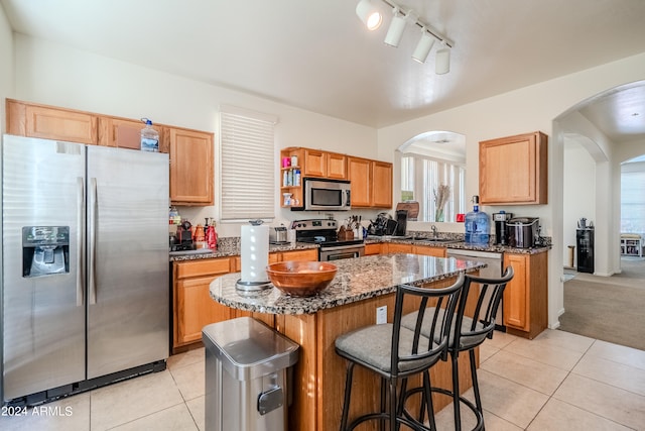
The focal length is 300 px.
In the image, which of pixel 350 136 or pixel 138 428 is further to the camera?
pixel 350 136

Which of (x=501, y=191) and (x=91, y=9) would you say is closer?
(x=91, y=9)

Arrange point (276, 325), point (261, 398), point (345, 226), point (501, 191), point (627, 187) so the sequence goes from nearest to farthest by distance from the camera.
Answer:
point (261, 398), point (276, 325), point (501, 191), point (345, 226), point (627, 187)

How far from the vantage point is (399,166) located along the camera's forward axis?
210 inches

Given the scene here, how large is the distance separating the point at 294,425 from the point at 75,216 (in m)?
2.05

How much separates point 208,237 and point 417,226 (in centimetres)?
317

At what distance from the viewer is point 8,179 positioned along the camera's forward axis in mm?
2008

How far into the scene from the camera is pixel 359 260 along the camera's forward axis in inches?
95.4

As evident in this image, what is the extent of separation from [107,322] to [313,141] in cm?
332

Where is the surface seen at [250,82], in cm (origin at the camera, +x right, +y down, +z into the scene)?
(-82, -151, 346)

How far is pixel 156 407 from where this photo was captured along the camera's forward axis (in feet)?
6.79

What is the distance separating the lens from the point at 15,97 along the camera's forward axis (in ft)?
8.38

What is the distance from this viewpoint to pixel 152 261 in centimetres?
250

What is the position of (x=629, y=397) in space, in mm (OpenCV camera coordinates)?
(2180, 1289, 2158)

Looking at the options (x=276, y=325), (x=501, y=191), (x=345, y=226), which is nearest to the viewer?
(x=276, y=325)

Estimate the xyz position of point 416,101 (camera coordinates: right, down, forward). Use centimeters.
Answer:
(126, -153, 407)

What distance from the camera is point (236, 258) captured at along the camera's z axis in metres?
3.05

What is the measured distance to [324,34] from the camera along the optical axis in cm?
253

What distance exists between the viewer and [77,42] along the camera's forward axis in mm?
2680

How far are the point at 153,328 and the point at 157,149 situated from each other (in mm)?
1532

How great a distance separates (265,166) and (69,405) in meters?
2.92

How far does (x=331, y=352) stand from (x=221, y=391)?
1.79ft

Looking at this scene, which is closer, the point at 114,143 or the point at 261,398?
the point at 261,398
